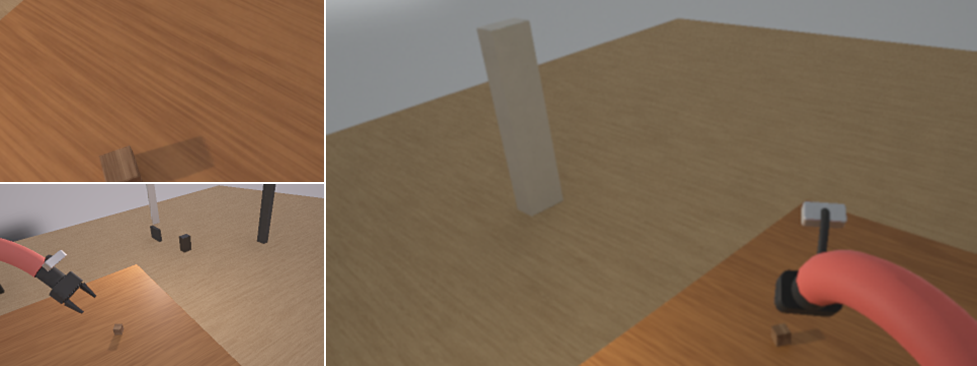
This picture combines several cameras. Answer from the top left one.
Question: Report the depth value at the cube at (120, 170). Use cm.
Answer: Roughly 29.4 centimeters.

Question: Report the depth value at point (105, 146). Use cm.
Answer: Roughly 33.6 centimeters.

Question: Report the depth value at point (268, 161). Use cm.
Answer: Roughly 31.8 centimeters.

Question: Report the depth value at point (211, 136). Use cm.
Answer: Roughly 33.3 centimeters.

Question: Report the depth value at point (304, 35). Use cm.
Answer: Roughly 37.8 centimeters.

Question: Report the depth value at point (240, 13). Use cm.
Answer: Roughly 39.9 centimeters.

